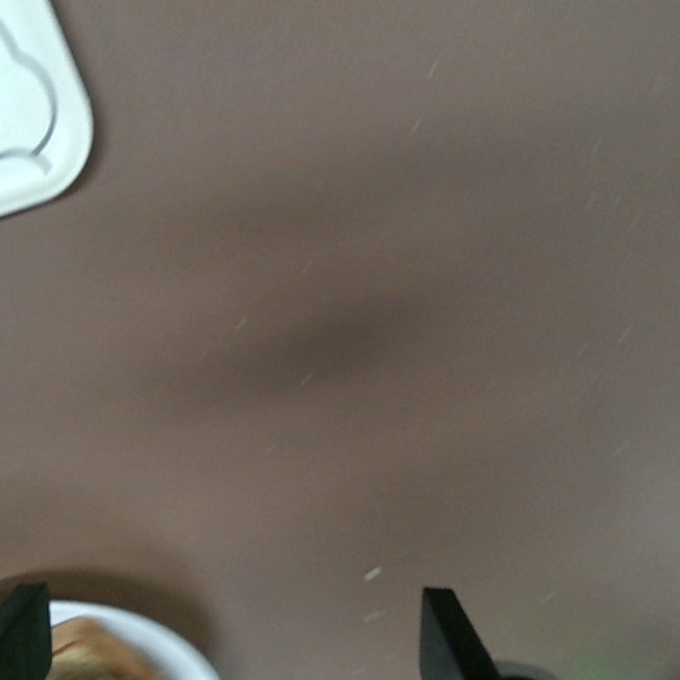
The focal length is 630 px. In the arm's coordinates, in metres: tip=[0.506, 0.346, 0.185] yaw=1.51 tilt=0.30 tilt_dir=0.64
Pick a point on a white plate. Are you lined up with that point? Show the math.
White plate: at (176, 659)
Going straight down, the gripper lands at: (190, 370)
Error right in the picture ≈ -0.020 m
Error up in the picture ≈ -0.169 m
Picture right, in the arm's axes = (cos(yaw), sin(yaw)) = (cos(1.51), sin(1.51)) = (0.061, 0.998)
Picture up, in the arm's axes = (-sin(yaw), cos(yaw)) = (-0.998, 0.061)
Move = error right × picture right + error up × picture up = -0.020 × (0.061, 0.998) + (-0.169) × (-0.998, 0.061) = (0.167, -0.030) m
Goal = tip + move = (0.506, 0.346) + (0.167, -0.030) = (0.673, 0.316) m
Distance to move = √(0.167² + (-0.030)²) = 0.170 m
Lined up (within 0.02 m)? 0.170 ≥ 0.02, so no
